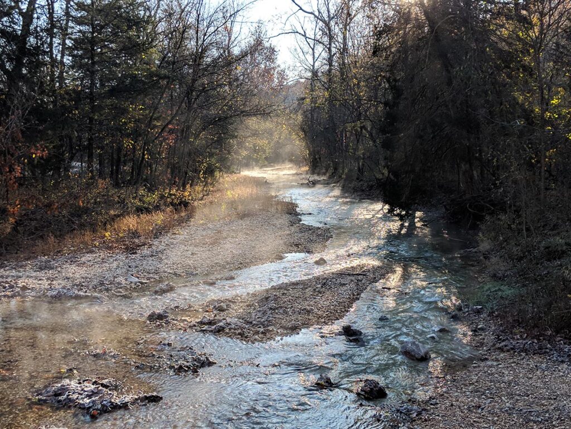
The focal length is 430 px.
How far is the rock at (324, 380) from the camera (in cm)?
532.8
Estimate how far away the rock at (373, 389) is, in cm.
502.7
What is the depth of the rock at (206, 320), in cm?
722.9
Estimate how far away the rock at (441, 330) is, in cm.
709.8
